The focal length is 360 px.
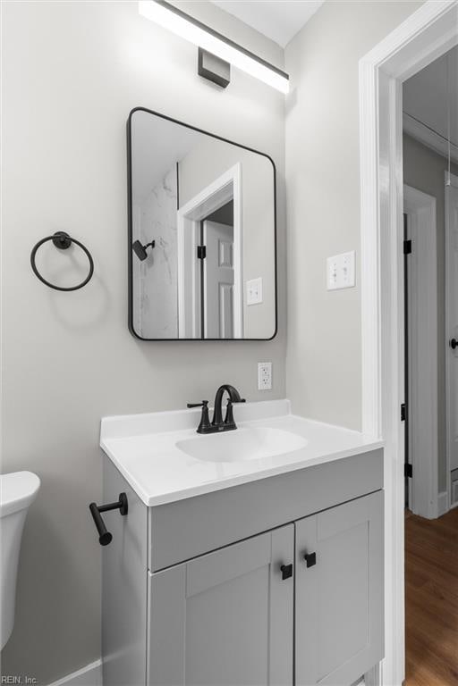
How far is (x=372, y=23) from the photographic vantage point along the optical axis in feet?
3.95

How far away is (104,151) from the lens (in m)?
1.19

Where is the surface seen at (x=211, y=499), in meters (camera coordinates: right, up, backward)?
(-0.04, -0.36, -0.81)

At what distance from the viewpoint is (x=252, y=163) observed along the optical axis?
4.87ft

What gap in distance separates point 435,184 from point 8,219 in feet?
8.68

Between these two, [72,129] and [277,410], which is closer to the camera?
[72,129]

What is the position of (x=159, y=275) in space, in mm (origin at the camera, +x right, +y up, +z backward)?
(-244, 238, -1261)

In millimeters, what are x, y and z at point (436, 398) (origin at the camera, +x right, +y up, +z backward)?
(1395, -377, -2410)

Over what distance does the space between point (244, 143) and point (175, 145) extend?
34 cm

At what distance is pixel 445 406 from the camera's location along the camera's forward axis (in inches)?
99.3

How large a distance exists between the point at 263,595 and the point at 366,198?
1.22 m

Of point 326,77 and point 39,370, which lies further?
point 326,77

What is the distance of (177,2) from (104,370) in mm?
1381

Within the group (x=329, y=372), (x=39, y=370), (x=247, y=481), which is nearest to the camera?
(x=247, y=481)

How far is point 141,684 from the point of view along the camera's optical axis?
78 centimetres

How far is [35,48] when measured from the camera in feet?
3.57

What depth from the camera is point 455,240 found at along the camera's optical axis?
2.59 meters

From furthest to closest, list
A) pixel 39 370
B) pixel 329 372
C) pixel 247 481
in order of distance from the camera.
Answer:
1. pixel 329 372
2. pixel 39 370
3. pixel 247 481

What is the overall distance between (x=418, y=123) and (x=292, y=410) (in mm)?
2020

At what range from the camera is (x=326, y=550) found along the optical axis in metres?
1.02

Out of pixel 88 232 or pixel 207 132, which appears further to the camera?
pixel 207 132

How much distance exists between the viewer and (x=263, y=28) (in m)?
1.51

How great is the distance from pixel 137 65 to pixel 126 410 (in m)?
1.20
